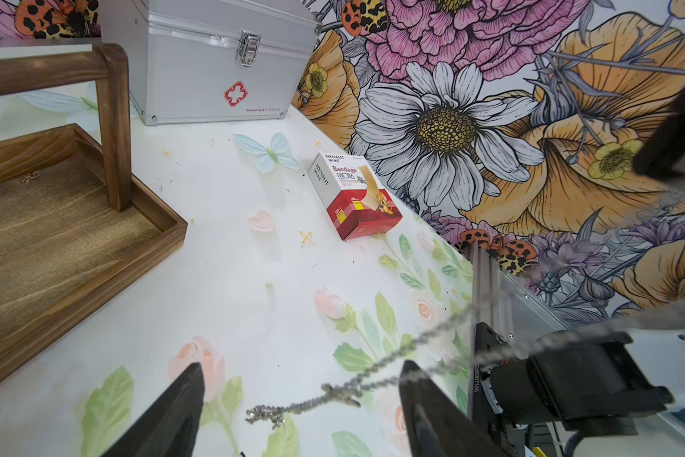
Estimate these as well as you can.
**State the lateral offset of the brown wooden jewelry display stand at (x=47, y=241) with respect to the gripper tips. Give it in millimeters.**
224 left

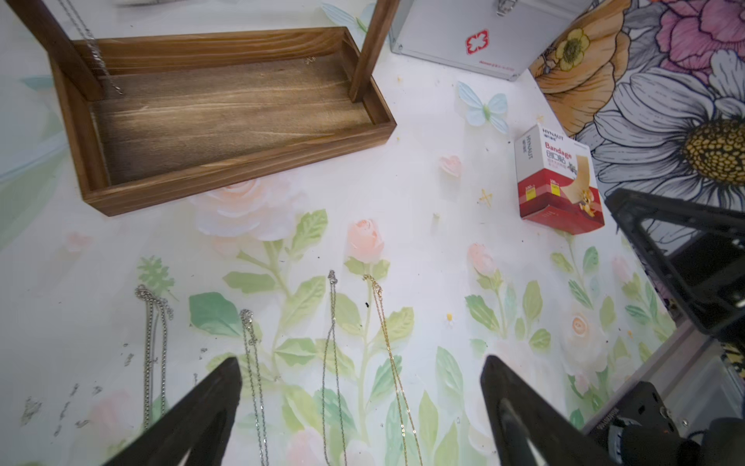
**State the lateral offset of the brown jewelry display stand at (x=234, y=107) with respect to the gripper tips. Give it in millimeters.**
150 left

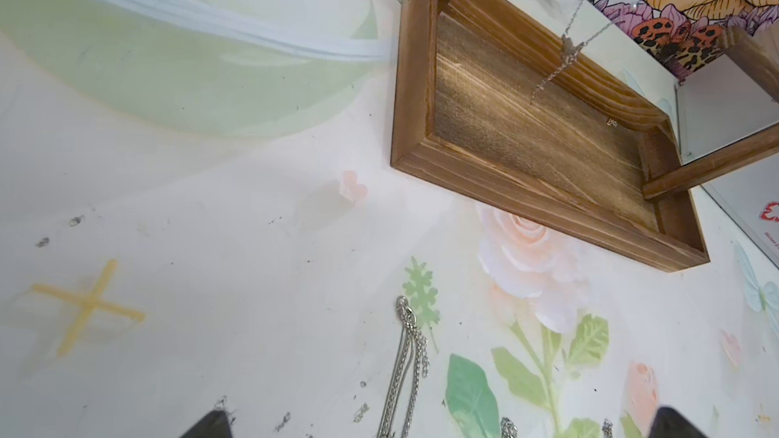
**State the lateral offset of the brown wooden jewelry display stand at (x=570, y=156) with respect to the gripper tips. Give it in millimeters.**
108 right

